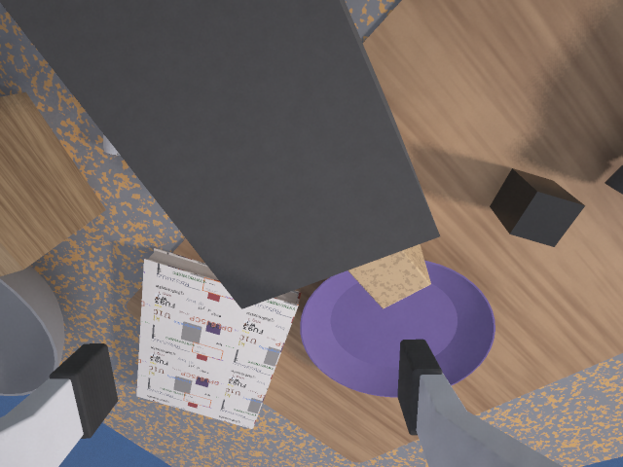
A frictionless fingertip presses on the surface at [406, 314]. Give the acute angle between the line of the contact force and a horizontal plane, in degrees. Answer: 90
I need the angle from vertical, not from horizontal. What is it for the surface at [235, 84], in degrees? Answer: 90
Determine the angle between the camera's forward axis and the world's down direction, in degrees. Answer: 31
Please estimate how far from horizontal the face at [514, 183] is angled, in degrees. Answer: 90
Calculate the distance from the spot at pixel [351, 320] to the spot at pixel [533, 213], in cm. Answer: 17
